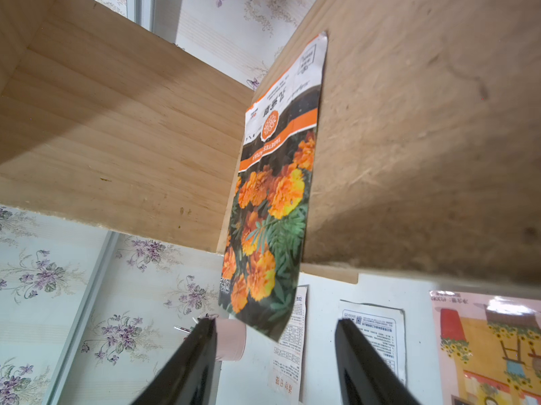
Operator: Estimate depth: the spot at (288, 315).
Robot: 10.2 cm
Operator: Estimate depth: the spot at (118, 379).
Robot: 61.1 cm
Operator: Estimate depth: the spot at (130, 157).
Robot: 22.1 cm
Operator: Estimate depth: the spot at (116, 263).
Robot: 67.9 cm
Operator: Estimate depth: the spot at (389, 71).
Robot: 8.9 cm
